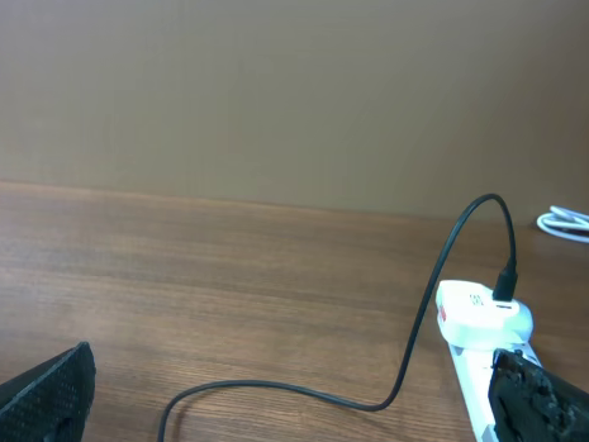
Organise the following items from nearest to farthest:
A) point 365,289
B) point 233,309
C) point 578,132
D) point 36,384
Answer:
point 36,384
point 233,309
point 365,289
point 578,132

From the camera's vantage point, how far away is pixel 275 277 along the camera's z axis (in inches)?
18.31

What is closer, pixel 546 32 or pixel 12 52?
pixel 546 32

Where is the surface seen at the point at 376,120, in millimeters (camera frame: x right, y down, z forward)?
(117, -142, 583)

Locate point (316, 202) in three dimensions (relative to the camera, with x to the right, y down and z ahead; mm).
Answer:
(34, -30, 646)

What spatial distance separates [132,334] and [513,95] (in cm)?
55.1

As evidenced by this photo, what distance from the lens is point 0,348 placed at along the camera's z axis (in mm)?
343

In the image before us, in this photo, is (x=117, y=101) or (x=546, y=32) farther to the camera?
(x=117, y=101)

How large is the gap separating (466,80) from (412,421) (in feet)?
1.450

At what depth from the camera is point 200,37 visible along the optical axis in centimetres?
55.3

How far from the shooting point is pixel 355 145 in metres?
0.601

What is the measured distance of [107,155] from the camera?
642 millimetres

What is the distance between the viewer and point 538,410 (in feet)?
0.253

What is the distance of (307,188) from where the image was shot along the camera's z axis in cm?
63.6

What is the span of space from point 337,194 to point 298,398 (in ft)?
1.226

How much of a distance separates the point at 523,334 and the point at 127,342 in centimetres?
33.3

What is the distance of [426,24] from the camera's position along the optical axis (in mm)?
523

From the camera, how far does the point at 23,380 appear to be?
0.241 feet

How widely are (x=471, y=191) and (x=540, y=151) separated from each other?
10.6cm

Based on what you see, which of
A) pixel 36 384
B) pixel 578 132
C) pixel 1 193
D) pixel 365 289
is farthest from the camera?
pixel 1 193

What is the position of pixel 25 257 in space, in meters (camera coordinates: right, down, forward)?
(-0.312, 0.043, 0.473)

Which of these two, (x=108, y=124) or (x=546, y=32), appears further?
(x=108, y=124)

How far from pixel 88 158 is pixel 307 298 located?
17.34 inches
